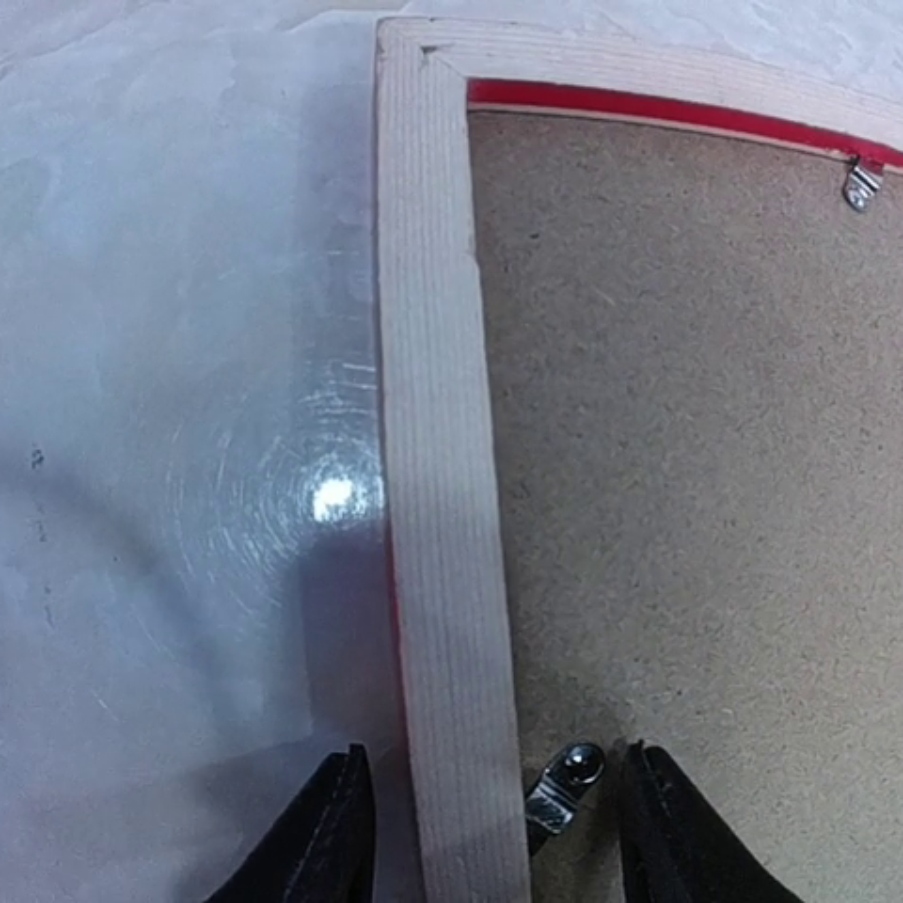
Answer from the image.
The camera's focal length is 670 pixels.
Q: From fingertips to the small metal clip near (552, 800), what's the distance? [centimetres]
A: About 1.2 centimetres
